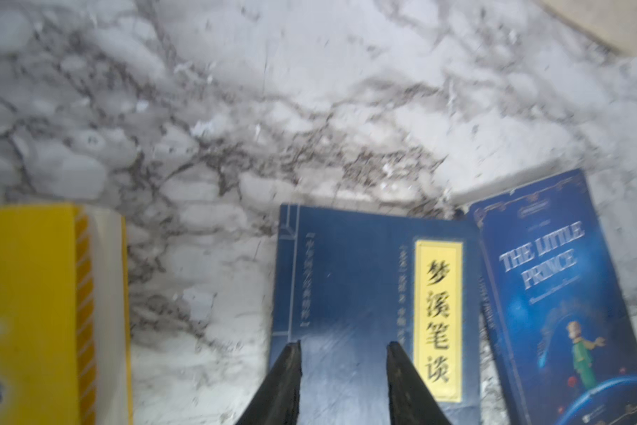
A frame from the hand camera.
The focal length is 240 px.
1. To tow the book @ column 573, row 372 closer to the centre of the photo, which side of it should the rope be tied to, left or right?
left
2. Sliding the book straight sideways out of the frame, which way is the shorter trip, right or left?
right
